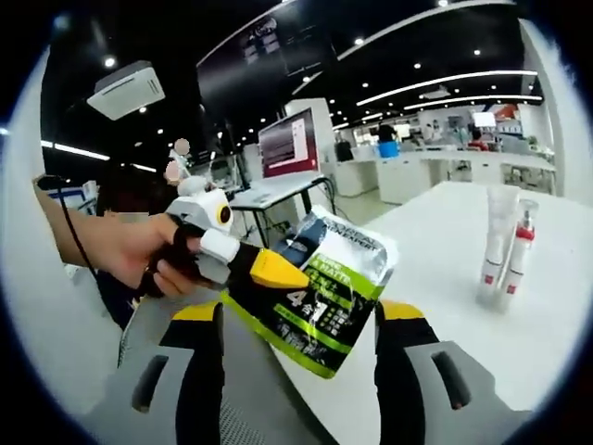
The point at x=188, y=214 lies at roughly 195 mm from the camera.
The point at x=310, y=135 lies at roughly 599 mm from the camera.
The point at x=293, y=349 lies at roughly 128 mm from the camera.
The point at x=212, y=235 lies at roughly 165 mm from the camera.
